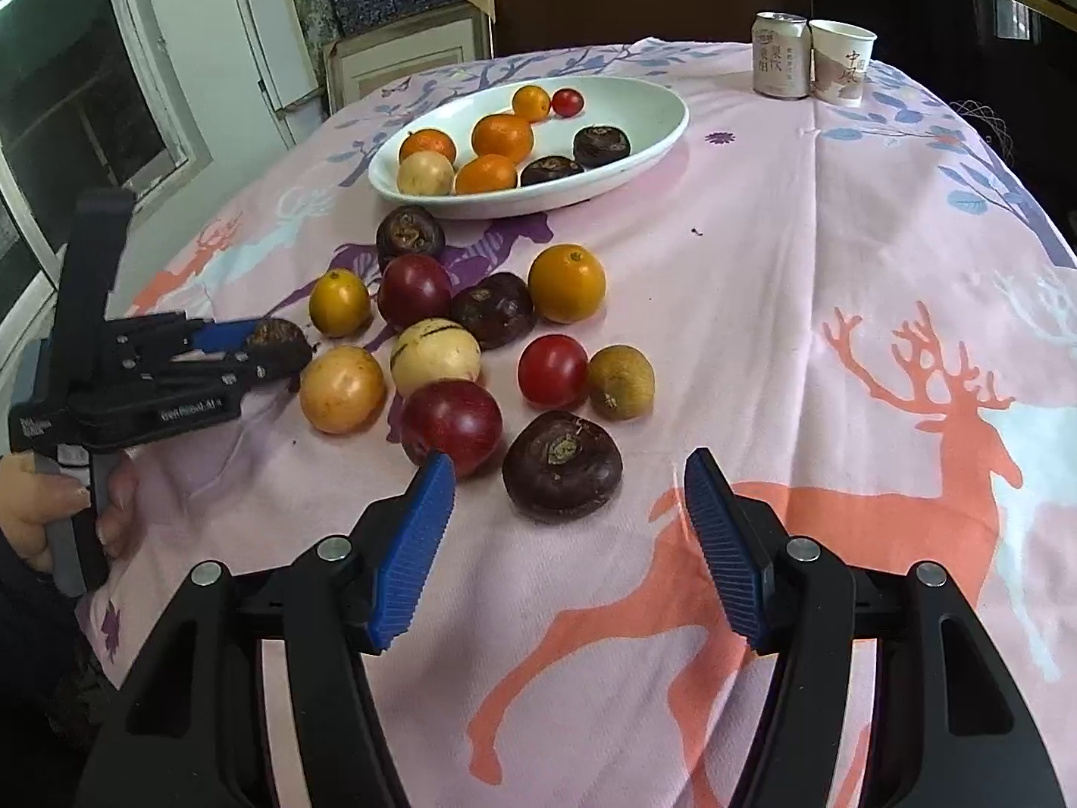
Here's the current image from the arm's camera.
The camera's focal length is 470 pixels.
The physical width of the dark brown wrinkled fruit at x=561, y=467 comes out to 4 centimetres.
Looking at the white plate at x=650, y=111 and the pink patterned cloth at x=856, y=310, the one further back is the white plate.
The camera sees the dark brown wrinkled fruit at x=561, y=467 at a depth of 15 centimetres.
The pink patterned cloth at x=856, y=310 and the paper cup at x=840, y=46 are 33 centimetres apart.
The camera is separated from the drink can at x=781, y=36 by 36 centimetres.
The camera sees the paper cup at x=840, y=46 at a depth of 34 centimetres.
